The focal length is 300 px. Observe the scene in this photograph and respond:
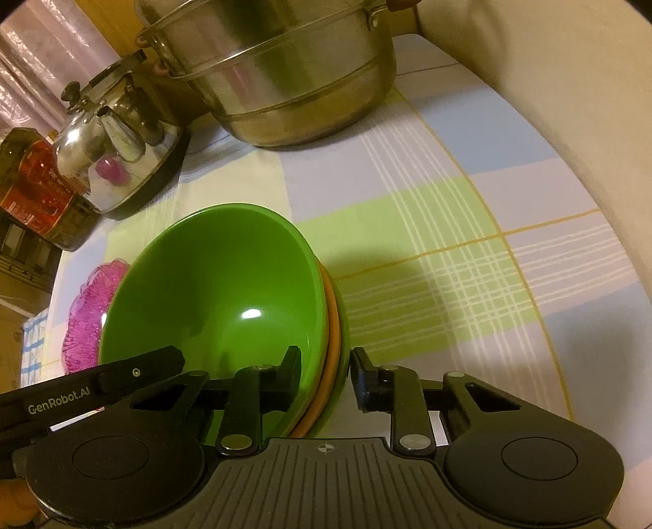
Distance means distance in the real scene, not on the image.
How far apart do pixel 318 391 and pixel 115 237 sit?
1.612ft

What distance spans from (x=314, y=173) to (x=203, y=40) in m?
0.193

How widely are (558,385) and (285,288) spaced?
207mm

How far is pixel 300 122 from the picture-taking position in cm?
30.1

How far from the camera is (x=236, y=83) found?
25.8 cm

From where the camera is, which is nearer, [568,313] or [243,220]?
[243,220]

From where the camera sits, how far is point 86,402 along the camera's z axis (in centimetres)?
10.1

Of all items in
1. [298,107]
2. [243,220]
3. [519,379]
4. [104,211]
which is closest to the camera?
[243,220]

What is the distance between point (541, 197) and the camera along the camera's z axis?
8.82 inches

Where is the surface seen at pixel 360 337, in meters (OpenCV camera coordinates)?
(0.028, 0.043, 0.233)

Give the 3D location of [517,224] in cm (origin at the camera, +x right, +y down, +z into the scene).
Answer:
(16.7, -5.0, 22.4)

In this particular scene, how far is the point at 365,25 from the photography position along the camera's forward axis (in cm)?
22.2

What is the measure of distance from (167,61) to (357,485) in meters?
0.404

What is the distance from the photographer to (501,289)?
8.24 inches

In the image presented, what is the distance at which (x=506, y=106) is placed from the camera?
27.8cm

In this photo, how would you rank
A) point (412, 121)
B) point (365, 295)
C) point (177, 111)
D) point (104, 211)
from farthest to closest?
1. point (177, 111)
2. point (104, 211)
3. point (412, 121)
4. point (365, 295)

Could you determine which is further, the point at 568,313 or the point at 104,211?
the point at 104,211

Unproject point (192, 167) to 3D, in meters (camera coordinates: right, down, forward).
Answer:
(-0.206, -0.179, 0.419)

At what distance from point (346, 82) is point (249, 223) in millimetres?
218

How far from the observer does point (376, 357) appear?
0.732 ft

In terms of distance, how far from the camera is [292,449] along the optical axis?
5.6 cm

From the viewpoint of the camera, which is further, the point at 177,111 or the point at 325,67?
the point at 177,111

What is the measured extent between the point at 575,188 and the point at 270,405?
1.046 feet
